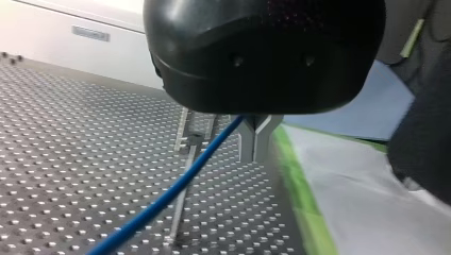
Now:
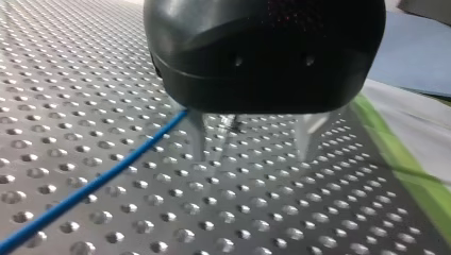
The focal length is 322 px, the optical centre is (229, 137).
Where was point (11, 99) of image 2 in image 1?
out of view
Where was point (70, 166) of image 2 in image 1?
out of view
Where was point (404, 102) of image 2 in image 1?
[338, 159]
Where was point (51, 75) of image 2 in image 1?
[12, 215]
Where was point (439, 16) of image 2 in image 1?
[378, 54]
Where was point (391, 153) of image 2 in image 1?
[311, 240]
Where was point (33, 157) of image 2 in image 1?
out of view
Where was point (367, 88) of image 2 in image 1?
[305, 150]
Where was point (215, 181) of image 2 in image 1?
out of view
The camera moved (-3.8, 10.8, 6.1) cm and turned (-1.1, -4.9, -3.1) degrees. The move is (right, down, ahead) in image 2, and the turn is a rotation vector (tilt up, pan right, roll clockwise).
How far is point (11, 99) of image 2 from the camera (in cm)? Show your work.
In image 1: out of view, so can't triangulate
Depth: about 21.8 cm
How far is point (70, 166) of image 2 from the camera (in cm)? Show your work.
In image 1: out of view, so can't triangulate
Depth: about 17.8 cm
